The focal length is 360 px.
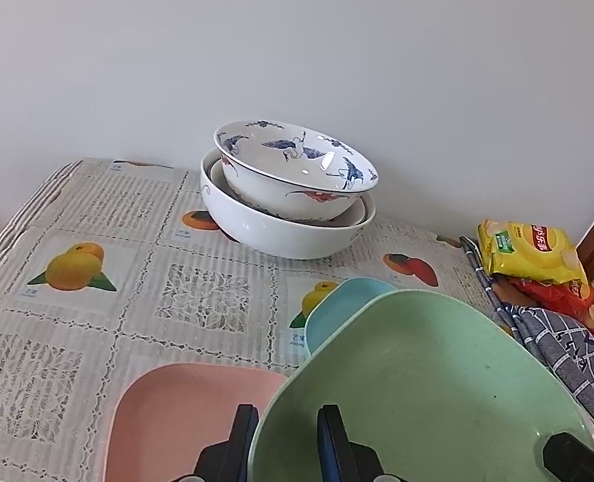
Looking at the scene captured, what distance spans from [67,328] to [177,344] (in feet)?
0.305

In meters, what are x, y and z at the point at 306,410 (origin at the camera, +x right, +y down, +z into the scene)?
(0.004, 0.058, 0.115)

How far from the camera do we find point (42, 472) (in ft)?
0.496

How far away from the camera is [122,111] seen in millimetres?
439

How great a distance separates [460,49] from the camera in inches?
17.06

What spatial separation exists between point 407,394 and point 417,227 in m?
0.479

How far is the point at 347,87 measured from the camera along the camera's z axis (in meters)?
0.461

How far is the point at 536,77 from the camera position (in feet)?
1.475

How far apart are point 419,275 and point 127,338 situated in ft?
1.167

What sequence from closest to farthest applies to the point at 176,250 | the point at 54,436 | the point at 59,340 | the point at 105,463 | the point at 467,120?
the point at 105,463 < the point at 54,436 < the point at 59,340 < the point at 176,250 < the point at 467,120

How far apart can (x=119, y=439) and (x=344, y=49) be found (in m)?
0.483

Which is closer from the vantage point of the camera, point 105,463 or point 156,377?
point 105,463

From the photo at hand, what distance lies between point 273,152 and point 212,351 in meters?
0.279

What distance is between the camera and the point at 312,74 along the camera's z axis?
449mm

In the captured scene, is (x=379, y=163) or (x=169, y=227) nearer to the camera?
(x=169, y=227)

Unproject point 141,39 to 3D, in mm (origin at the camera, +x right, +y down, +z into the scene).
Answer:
(-192, -275, 393)

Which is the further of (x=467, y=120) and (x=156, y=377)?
(x=467, y=120)

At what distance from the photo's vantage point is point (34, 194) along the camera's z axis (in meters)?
0.369

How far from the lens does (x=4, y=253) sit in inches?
11.13

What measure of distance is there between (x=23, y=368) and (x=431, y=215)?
1.906ft

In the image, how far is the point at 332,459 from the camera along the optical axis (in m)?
0.081

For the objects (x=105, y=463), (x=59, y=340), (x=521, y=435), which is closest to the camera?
(x=521, y=435)

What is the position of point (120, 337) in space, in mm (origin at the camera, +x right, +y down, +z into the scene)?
(-138, 70, 253)
